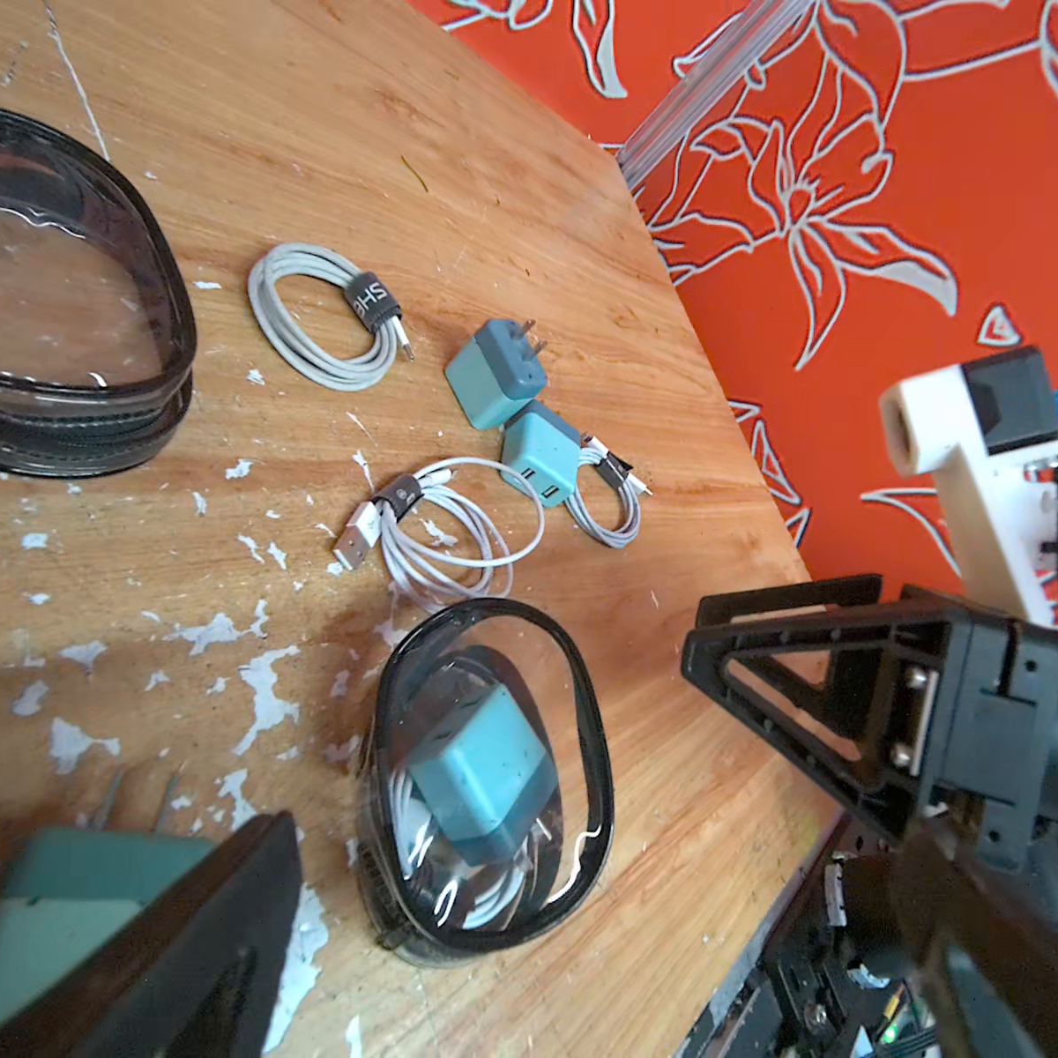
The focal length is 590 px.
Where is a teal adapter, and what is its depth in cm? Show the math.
Location: (497, 376)
Opposite edges: (460, 404), (530, 343)
Apparent size = √((530 - 460)² + (404 - 343)²) = 93 px
Actual size ≈ 5.0 cm
Depth = focal length × actual size / apparent size = 590 × 5.0 / 93 = 31.7 cm
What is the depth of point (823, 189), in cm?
68.8
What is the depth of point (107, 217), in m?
0.211
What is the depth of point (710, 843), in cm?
33.2
